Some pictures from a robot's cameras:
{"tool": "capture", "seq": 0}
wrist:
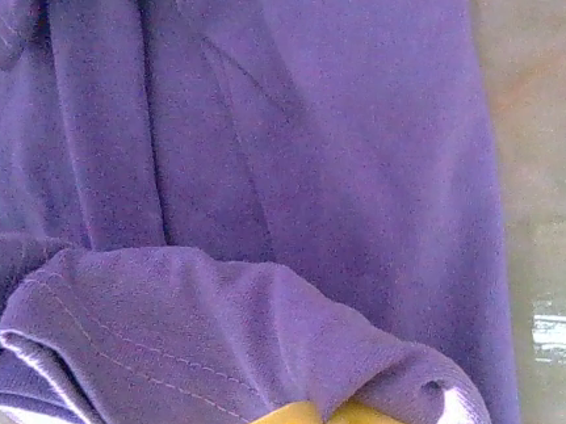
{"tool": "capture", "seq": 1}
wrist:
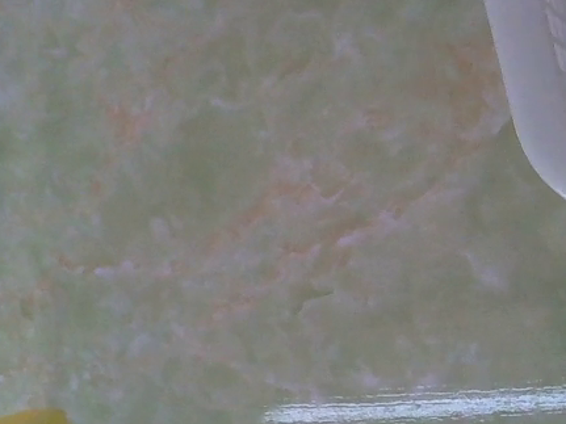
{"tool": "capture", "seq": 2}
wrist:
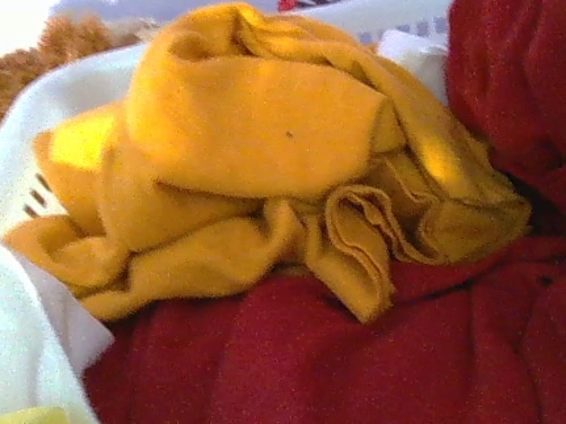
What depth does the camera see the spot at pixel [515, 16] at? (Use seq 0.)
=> 4.5 inches
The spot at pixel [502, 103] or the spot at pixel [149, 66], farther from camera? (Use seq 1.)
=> The spot at pixel [149, 66]
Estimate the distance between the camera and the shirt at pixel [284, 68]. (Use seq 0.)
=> 5.6 inches
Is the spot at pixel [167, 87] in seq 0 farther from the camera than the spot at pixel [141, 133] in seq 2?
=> Yes
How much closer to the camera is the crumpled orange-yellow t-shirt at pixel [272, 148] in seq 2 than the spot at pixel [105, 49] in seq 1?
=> 7.2 inches
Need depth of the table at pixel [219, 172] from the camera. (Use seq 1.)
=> 12.0 inches
